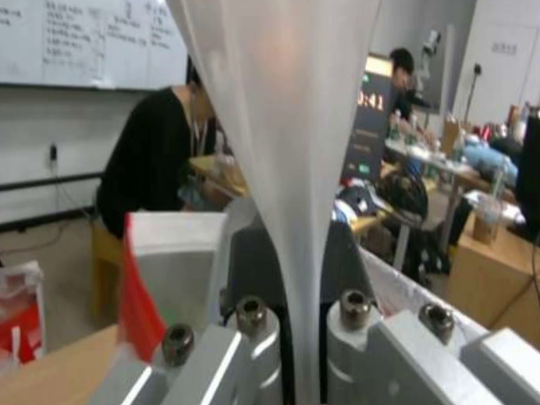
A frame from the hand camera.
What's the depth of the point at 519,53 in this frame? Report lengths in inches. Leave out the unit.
194.1

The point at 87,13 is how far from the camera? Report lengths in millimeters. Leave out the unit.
2133

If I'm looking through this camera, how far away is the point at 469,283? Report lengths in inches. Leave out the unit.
53.6

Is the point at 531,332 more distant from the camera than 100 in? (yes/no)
no

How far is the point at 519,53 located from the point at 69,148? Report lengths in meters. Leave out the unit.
5.288

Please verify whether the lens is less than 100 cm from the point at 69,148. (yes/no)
no

